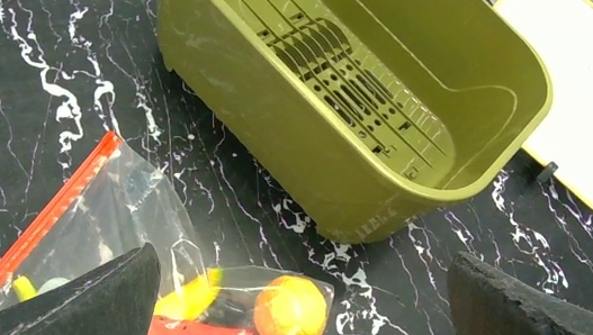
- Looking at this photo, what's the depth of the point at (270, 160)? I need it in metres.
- 0.480 metres
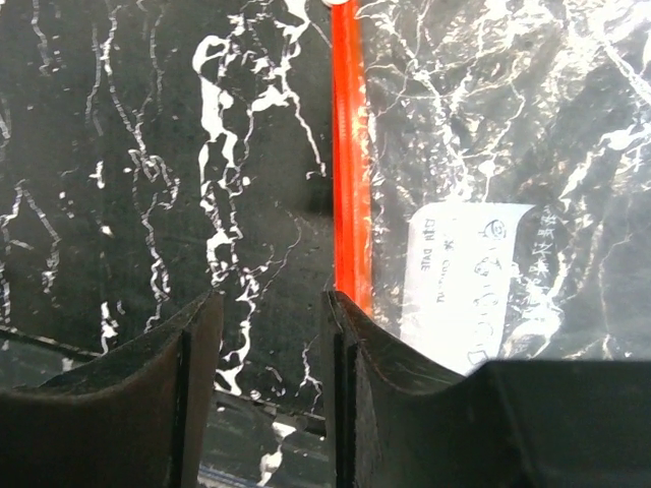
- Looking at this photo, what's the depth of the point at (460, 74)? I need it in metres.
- 0.207 metres
